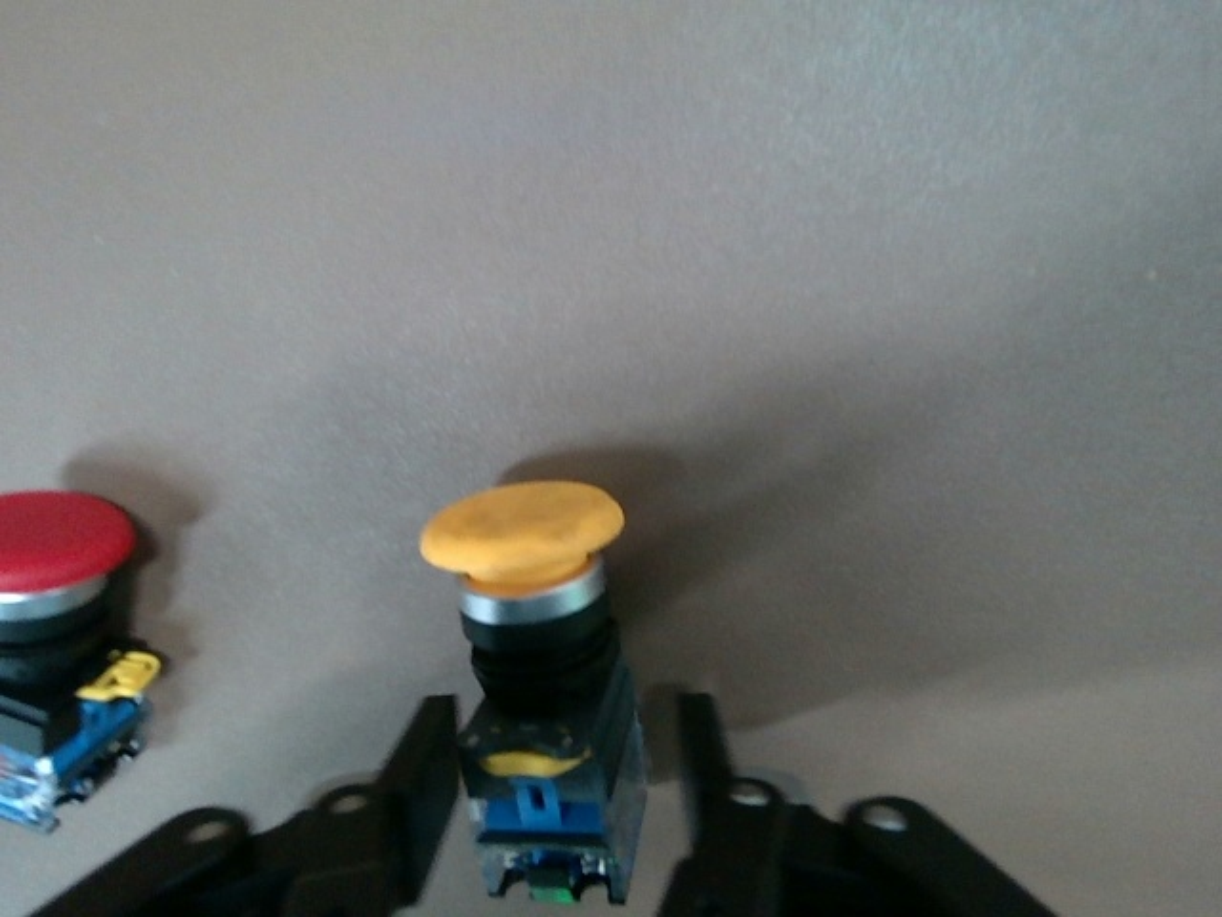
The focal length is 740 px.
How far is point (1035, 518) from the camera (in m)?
0.143
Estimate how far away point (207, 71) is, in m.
0.150
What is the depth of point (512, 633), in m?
0.136
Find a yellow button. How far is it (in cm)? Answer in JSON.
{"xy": [516, 535], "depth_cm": 13.2}
